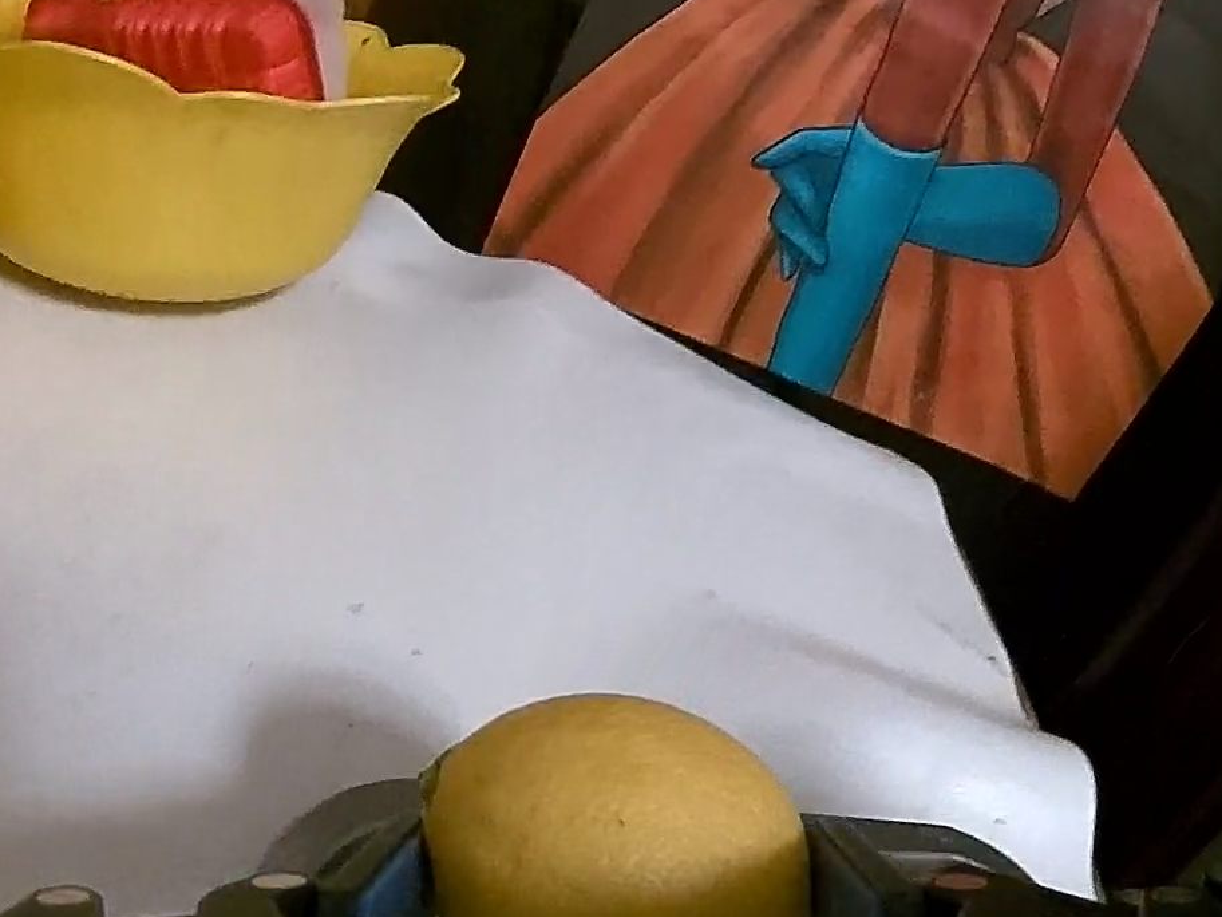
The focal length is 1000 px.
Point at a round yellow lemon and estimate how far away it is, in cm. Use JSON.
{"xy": [621, 868], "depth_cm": 13.0}
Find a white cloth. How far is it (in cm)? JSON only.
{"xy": [205, 570], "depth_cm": 24.5}
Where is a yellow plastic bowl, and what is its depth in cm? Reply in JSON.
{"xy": [115, 184], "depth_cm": 26.2}
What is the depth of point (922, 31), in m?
0.62
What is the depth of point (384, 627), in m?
0.26
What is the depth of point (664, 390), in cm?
45.1
